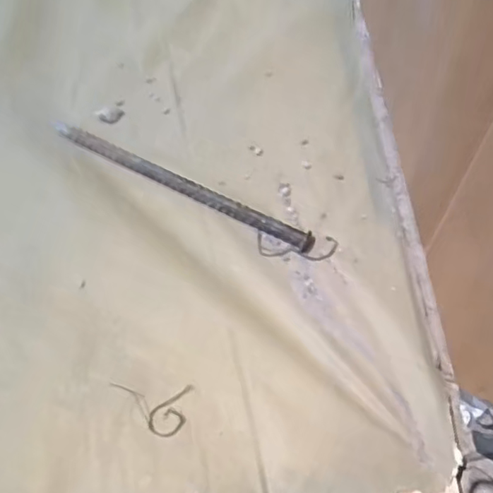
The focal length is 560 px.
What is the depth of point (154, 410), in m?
0.503
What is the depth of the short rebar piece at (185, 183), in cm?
61.8
